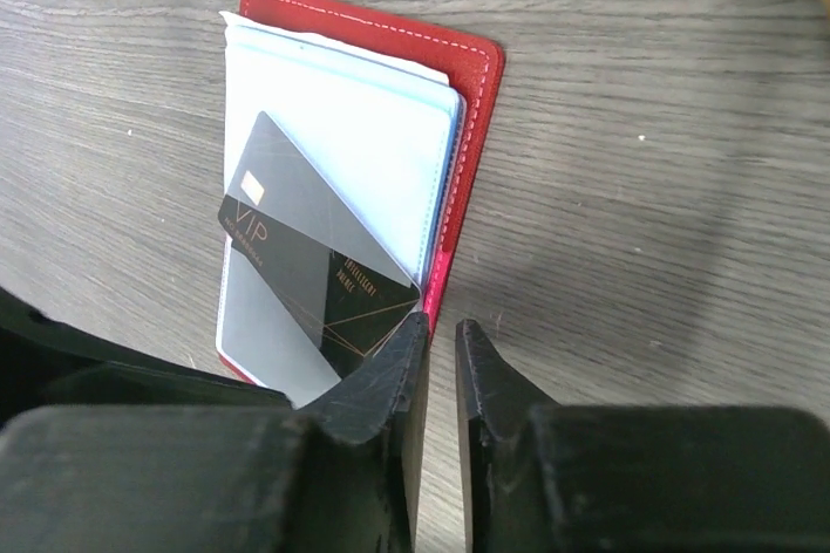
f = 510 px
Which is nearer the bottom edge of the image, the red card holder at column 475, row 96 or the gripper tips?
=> the gripper tips
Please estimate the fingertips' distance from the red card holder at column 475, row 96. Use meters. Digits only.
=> 0.066
